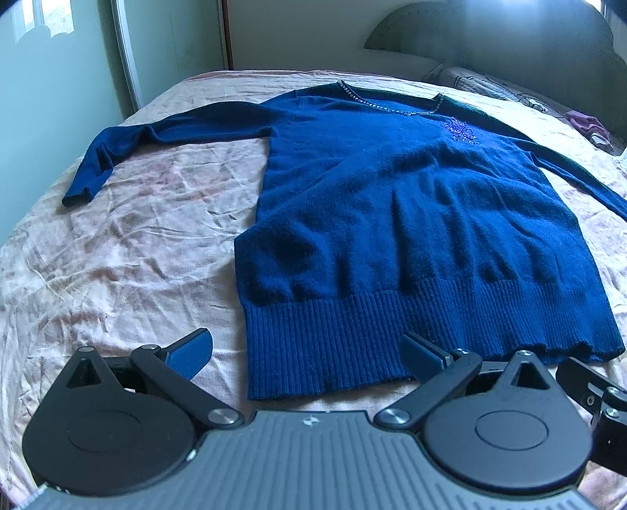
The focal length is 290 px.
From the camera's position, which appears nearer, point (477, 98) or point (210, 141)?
point (210, 141)

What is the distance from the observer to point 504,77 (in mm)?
1065

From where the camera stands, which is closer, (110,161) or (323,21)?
(110,161)

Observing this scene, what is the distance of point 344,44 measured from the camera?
117.6 centimetres

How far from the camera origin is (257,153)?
0.339 meters

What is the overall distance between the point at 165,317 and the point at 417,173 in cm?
28.9

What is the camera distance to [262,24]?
1140mm

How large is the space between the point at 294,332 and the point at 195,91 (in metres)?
0.631

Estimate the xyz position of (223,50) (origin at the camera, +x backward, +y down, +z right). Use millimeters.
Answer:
(-1231, -1148, -464)

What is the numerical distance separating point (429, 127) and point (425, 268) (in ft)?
1.023

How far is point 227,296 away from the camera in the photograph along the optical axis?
0.201 metres

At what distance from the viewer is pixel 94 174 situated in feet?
0.998

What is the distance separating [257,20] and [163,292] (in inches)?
62.61

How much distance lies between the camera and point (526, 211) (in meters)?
0.266

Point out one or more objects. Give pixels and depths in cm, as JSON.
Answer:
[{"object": "wrinkled sheet", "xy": [129, 243], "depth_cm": 23.5}]

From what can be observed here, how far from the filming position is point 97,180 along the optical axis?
0.977 feet

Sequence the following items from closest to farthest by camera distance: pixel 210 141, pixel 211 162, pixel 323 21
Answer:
1. pixel 211 162
2. pixel 210 141
3. pixel 323 21

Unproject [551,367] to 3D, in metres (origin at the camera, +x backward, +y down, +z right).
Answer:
(-0.154, 0.079, 0.183)
